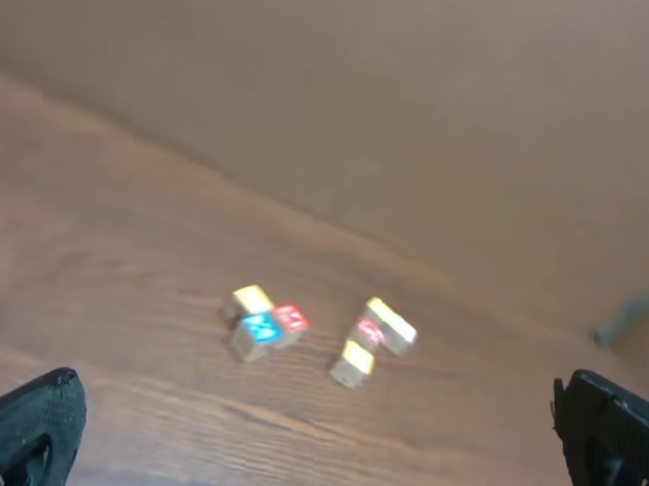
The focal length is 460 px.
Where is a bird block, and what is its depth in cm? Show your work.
Location: (349, 372)
Edge pixels: (342, 385), (362, 349)
Size in the image = √((362 − 342)² + (385 − 349)²) = 41 px
True size ≈ 4.1 cm
Depth = focal length × true size ÷ size in the image = 460 × 4.1 ÷ 41 = 46.0 cm
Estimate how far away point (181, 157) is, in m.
0.641
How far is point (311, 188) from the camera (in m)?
0.709
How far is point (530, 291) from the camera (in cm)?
90.8
